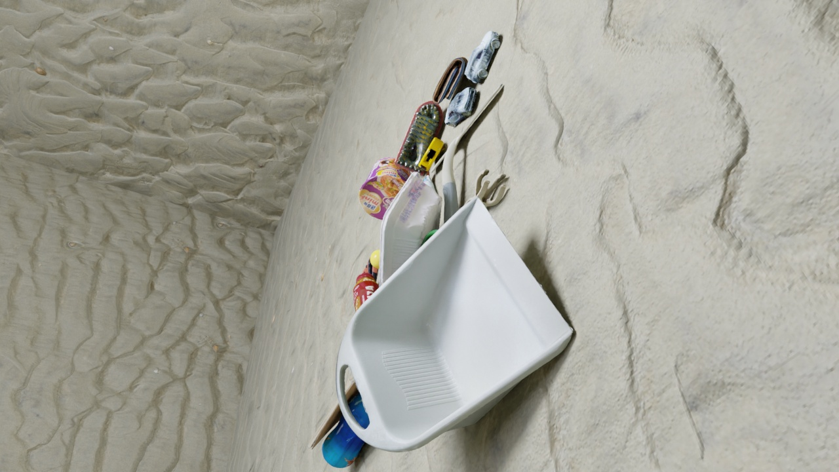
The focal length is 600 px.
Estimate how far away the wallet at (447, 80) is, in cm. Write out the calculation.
Opposite edges: (460, 57), (439, 103)
Physical size ≈ 9.3 cm
Apparent size = √((460 - 439)² + (103 - 57)²) = 51 px
Distance from the camera = focal length × physical size / apparent size = 600 × 9.3 / 51 = 109.4 cm
